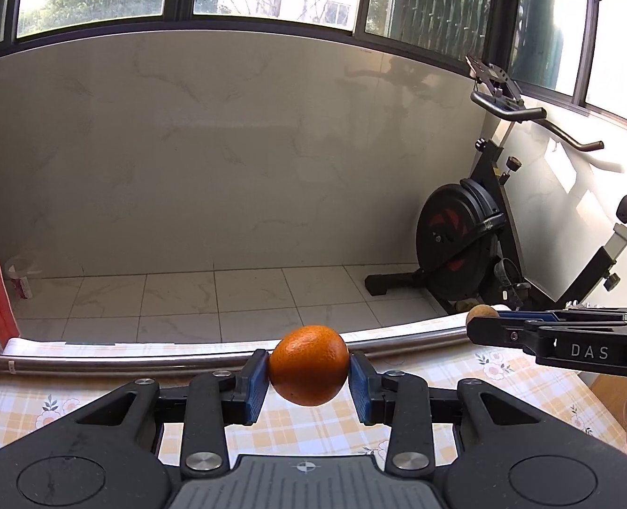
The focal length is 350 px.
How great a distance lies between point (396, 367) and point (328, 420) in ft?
0.462

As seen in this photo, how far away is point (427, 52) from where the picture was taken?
4.317 feet

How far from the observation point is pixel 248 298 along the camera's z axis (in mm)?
1366

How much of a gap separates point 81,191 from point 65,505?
4.658 ft

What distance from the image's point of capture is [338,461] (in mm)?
59

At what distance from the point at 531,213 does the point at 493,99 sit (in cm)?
57.0

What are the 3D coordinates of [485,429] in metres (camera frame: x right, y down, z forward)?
(0.040, 0.039, 0.066)

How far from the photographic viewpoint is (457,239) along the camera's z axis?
1270mm

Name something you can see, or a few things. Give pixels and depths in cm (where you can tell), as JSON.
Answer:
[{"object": "orange", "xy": [309, 364], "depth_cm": 13.2}, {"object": "metal pole", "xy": [126, 361], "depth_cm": 38.1}, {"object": "exercise bike", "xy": [469, 248], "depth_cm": 122.6}, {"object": "counter", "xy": [524, 394]}]

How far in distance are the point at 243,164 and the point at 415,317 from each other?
0.917 meters

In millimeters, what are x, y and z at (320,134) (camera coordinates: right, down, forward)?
(27, -468, 1314)

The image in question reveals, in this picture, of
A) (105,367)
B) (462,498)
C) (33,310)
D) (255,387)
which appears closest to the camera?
(462,498)

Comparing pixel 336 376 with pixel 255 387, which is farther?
pixel 336 376

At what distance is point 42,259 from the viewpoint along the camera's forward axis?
46.63 inches

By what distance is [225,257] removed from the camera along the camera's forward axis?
1.469 m

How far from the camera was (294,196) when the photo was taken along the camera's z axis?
1.417m

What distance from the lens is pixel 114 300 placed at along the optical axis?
1220mm

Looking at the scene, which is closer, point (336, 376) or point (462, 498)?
point (462, 498)
